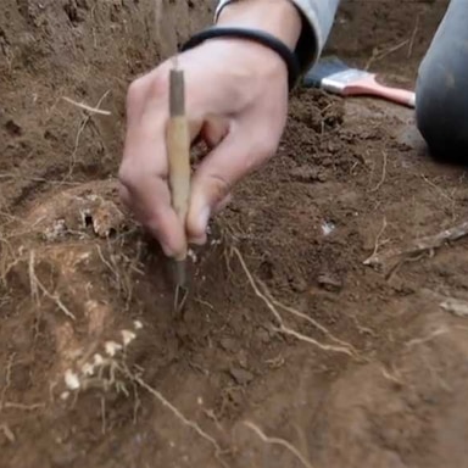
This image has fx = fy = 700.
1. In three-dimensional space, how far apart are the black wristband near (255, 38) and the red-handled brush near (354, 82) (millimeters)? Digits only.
376
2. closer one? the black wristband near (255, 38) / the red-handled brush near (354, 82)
black wristband
